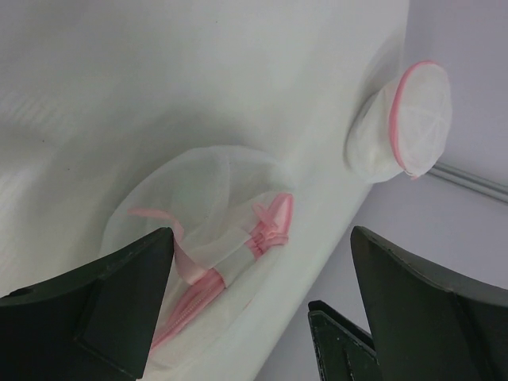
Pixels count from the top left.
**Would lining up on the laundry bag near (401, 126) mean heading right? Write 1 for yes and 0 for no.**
1

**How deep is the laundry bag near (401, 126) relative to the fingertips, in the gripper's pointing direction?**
259 millimetres

